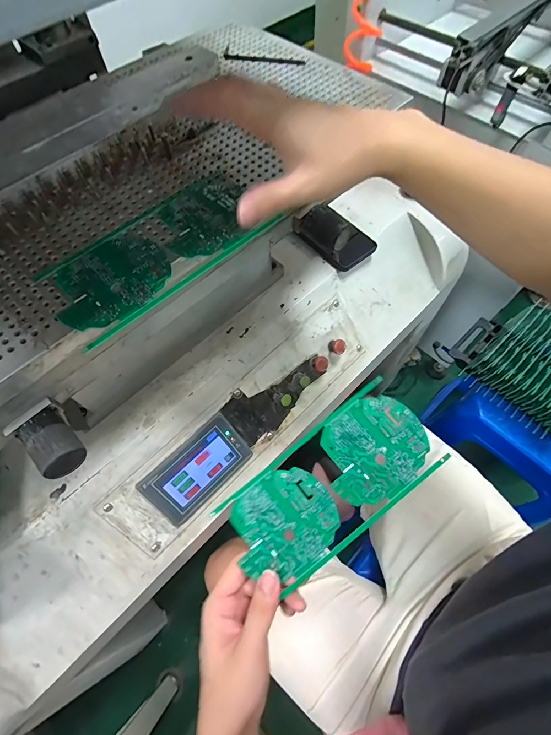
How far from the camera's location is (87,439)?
0.44 m

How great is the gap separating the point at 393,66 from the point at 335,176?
0.77 meters

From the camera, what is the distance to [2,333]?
27.6cm

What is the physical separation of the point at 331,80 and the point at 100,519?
60.3cm

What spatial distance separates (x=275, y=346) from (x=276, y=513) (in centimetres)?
24.6

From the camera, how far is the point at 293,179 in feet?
0.84

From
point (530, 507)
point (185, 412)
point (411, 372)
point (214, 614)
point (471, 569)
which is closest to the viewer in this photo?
point (214, 614)

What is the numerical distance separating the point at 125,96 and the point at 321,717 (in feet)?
2.78

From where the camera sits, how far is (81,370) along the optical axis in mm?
304

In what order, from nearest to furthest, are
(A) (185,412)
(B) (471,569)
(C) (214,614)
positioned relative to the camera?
(C) (214,614) < (A) (185,412) < (B) (471,569)

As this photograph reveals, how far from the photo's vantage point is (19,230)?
1.054 ft

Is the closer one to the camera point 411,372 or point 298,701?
point 298,701

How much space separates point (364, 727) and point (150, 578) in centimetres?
34.4

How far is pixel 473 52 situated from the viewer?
547 mm

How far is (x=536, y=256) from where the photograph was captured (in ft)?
0.96

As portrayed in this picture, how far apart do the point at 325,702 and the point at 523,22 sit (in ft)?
3.78

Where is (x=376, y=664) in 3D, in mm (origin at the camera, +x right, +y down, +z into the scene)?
(149, 438, 519)

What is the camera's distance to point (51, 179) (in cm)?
34.0

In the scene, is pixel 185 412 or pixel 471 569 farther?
pixel 471 569

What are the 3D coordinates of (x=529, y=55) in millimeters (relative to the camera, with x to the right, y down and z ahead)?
(621, -761, 858)

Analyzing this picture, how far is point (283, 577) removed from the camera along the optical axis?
0.31 m

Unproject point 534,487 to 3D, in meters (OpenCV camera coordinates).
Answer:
(0.563, 0.260, 0.763)

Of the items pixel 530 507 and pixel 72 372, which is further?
pixel 530 507
